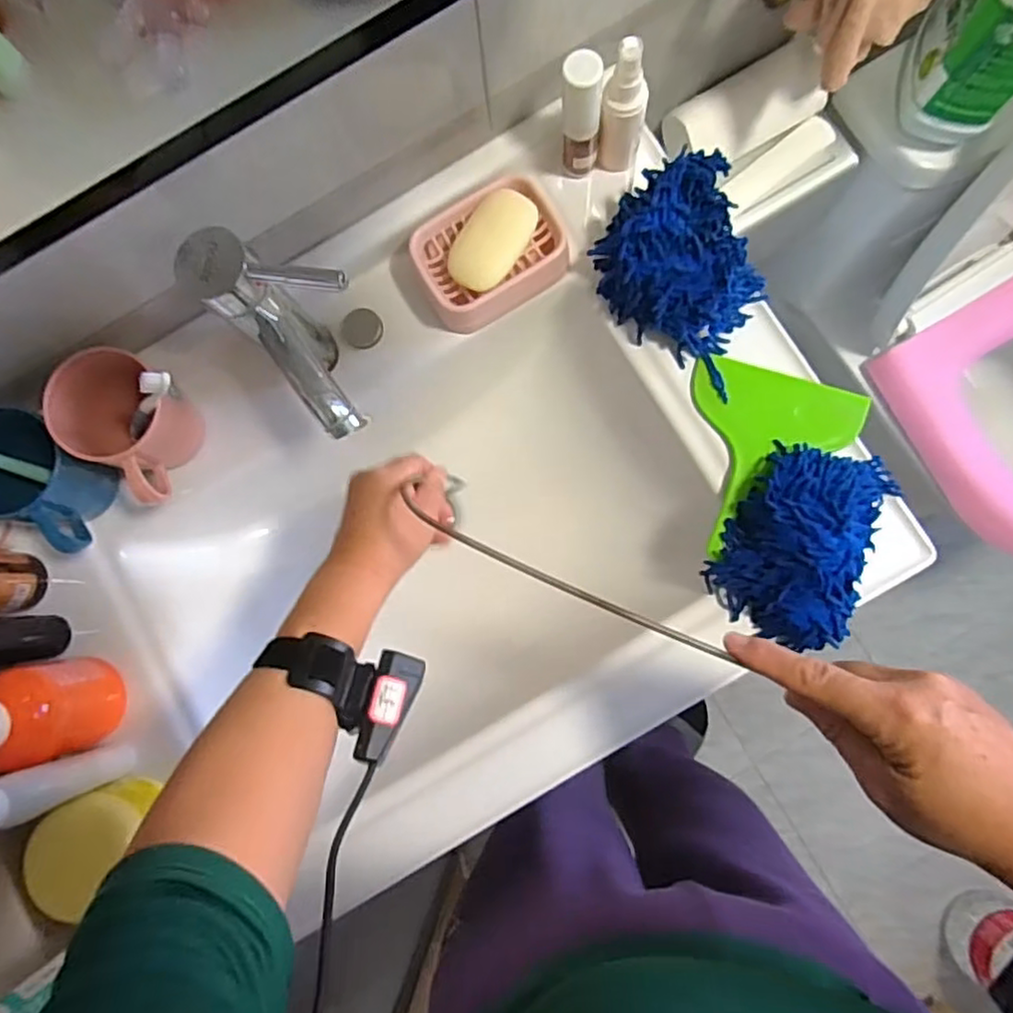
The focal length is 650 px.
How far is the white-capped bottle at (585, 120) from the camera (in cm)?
51.0
